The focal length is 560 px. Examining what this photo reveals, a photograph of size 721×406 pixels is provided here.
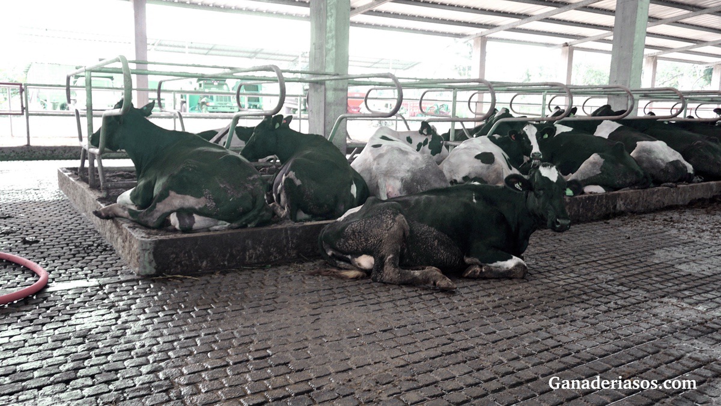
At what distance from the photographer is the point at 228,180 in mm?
4727

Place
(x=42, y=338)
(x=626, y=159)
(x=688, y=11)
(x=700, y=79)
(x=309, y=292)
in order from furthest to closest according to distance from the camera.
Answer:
(x=700, y=79) > (x=688, y=11) > (x=626, y=159) > (x=309, y=292) > (x=42, y=338)

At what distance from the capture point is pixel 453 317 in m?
3.54

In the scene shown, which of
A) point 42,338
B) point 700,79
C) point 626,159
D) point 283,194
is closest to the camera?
point 42,338

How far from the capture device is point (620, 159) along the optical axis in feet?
24.6

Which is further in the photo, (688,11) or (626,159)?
(688,11)

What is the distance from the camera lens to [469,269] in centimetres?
434

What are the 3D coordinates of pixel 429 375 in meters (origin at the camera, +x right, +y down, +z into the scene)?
(0.34, 0.85, 2.77)

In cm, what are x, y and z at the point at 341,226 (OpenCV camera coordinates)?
(-15, 18, 436)

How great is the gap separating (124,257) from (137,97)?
1405cm

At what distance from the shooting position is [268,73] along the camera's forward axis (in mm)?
22688

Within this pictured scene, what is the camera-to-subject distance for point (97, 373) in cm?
266

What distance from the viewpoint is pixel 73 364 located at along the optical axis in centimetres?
273

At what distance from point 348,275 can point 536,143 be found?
14.2ft

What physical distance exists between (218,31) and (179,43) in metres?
2.02

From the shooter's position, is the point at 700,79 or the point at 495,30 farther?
the point at 700,79

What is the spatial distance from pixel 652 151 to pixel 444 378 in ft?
22.1

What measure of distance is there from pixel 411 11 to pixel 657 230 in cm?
1543

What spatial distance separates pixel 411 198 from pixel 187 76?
3.03 metres

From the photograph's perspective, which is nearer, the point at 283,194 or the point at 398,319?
the point at 398,319

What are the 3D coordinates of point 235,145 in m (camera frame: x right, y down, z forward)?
(-1.73, -0.80, 7.79)

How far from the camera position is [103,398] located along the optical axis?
2445 millimetres

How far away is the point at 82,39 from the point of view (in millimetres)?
23812
